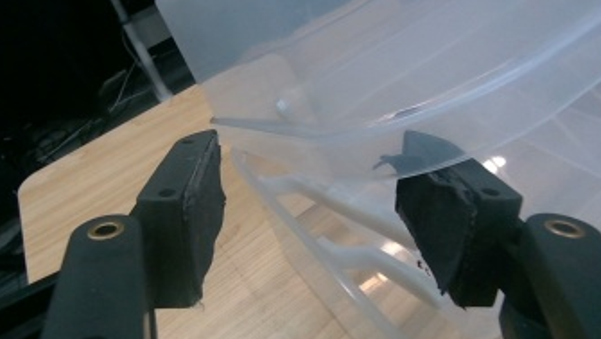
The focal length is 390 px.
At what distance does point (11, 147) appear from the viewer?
1.446m

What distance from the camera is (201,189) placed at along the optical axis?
8.7cm

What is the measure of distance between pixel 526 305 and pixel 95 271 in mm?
76

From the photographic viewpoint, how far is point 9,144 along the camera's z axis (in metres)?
1.446

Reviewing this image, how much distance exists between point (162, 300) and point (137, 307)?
2.8cm

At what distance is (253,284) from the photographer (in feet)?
0.913

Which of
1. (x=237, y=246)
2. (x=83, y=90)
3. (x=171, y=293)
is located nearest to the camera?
(x=171, y=293)

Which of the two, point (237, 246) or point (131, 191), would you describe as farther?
point (131, 191)

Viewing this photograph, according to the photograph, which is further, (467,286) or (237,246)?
(237,246)

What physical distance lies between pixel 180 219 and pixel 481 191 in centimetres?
6.1

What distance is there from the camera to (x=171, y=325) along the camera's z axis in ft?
0.876

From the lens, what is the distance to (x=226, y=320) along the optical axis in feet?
0.864

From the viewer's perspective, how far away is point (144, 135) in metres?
0.441

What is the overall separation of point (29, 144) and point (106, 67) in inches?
21.13

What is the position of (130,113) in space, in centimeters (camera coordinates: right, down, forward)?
(-76.0, -24.8, 169.2)

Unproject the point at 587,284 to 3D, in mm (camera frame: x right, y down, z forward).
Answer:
(44, 18, 61)

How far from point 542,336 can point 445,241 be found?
2.5 centimetres

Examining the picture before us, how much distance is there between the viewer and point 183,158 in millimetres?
94

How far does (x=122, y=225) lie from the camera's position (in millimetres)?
73

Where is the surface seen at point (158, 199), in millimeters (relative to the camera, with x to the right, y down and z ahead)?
(-28, 6, 76)

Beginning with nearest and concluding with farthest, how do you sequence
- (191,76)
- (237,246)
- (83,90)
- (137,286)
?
(137,286), (237,246), (83,90), (191,76)

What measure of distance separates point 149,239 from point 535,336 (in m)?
0.074
